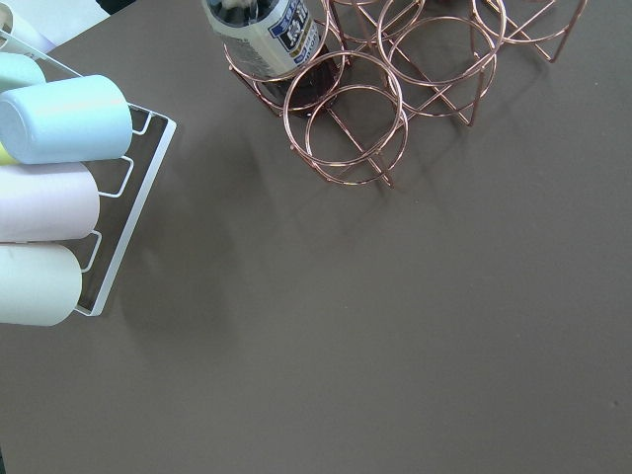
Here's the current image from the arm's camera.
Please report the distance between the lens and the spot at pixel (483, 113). 420 millimeters
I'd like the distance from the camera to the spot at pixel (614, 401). 367 millimeters
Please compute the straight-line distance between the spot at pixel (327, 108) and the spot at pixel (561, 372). 316 millimeters
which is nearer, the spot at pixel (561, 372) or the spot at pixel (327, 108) The spot at pixel (561, 372)
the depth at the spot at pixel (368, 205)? 437 millimeters
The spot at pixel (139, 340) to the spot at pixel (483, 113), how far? 410 millimeters
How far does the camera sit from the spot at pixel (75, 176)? 398 millimeters
